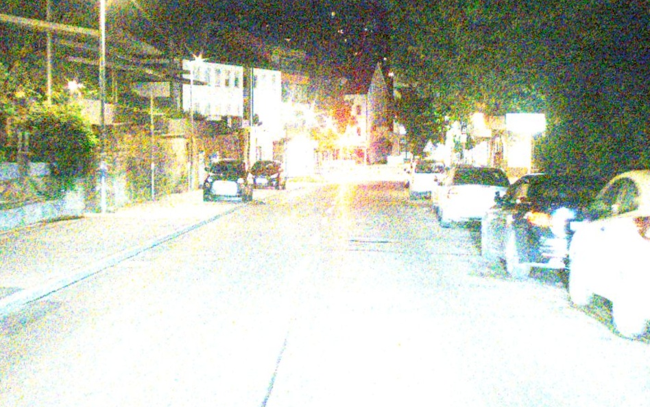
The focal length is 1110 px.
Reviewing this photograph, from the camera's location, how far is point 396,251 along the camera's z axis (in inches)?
773

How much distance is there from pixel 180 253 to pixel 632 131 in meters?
13.5

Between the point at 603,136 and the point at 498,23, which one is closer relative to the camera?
the point at 498,23

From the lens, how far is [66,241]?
68.7 feet

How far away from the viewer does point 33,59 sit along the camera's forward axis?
257 ft

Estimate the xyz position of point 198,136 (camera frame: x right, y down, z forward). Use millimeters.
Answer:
(-7020, -3571, 62031)

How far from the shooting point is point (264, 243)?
21.8 metres

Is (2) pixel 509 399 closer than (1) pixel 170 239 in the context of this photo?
Yes

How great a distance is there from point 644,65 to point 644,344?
1689 centimetres

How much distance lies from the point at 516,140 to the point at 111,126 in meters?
19.6

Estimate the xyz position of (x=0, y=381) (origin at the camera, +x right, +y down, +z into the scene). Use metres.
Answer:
(-2.36, 1.24, 8.25)

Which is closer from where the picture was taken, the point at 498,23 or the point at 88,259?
the point at 88,259

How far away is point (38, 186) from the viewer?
25.1 metres

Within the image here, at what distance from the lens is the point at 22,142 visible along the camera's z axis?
28.1 metres

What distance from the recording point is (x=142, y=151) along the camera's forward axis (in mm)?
40339

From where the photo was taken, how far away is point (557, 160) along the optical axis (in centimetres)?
3685

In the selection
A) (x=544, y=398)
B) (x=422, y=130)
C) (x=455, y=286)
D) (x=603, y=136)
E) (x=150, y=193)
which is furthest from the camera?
(x=422, y=130)

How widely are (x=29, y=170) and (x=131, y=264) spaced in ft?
24.5

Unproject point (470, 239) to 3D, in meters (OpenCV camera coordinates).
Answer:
(3.07, 0.72, 23.25)

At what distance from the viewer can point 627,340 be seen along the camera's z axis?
32.8 feet

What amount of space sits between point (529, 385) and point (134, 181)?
98.8ft

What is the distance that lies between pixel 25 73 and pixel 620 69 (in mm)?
57060

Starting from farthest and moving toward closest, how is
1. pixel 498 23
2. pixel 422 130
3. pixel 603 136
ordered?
pixel 422 130
pixel 603 136
pixel 498 23
